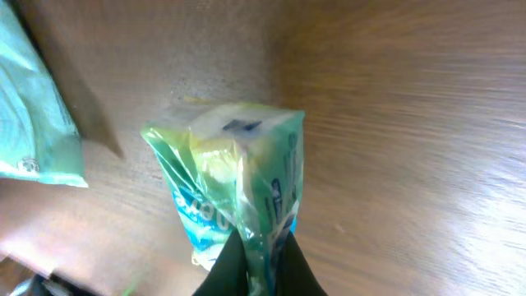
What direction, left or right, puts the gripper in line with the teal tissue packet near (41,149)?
left
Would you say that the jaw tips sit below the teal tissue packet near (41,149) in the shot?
yes
